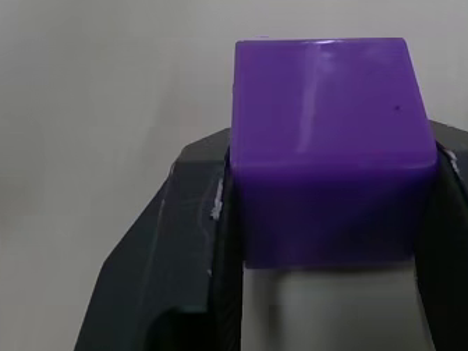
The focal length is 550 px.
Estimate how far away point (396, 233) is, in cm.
8.3
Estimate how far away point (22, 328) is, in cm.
9.4
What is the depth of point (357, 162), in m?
0.076
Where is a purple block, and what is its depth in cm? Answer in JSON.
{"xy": [332, 146], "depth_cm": 7.8}
